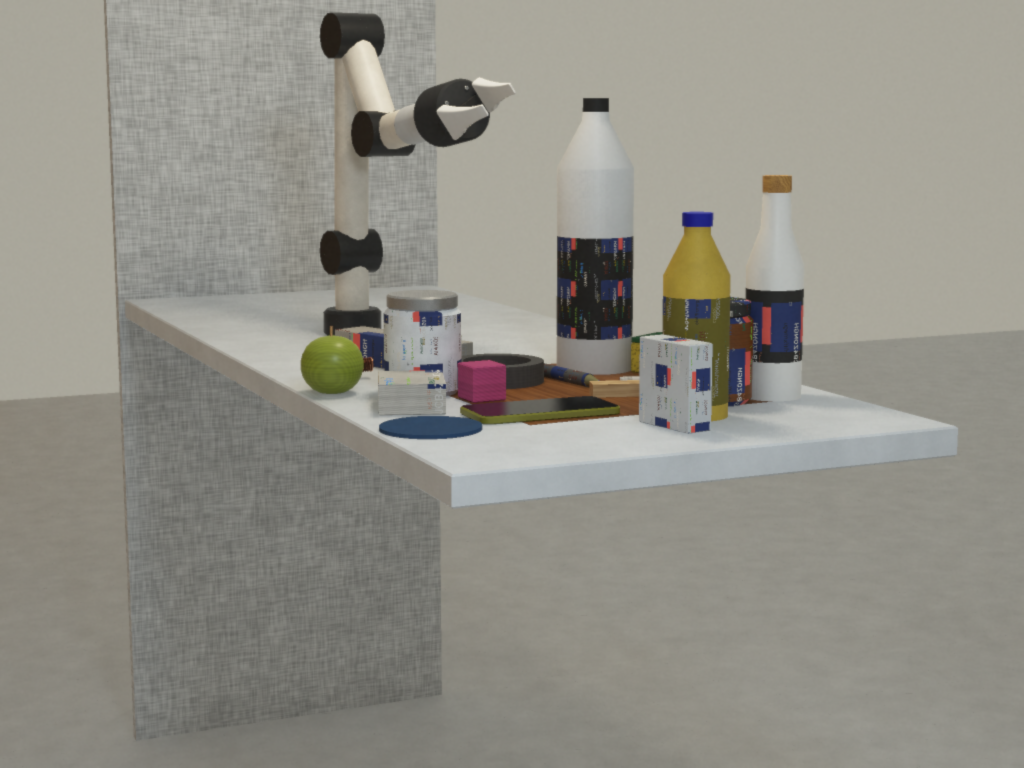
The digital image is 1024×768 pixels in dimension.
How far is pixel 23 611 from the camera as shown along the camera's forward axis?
3505 mm

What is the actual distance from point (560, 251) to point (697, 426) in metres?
0.410

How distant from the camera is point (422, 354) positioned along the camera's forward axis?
176.4 cm

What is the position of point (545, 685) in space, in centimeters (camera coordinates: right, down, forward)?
(6.0, 54.4, 305.2)

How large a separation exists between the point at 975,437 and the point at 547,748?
2.932 meters

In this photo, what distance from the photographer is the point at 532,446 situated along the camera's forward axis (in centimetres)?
152.7

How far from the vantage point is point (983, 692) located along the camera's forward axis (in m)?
3.011

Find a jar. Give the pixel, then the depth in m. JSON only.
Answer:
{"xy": [423, 333], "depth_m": 1.760}

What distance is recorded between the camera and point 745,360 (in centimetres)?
171.9

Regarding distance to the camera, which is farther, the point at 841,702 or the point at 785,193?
the point at 841,702

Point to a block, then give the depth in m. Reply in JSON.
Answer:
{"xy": [614, 388], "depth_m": 1.780}

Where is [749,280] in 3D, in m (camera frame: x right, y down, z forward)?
(0.246, -0.107, 1.752)

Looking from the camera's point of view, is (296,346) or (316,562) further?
(316,562)

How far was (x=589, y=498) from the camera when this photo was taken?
4494 mm

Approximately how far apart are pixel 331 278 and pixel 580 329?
96.8cm

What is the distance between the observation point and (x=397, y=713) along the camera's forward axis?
2.914 m

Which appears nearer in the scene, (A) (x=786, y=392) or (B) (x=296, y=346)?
(A) (x=786, y=392)

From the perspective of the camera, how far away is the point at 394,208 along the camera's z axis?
2.834 m

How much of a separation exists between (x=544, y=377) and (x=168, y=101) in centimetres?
104.0
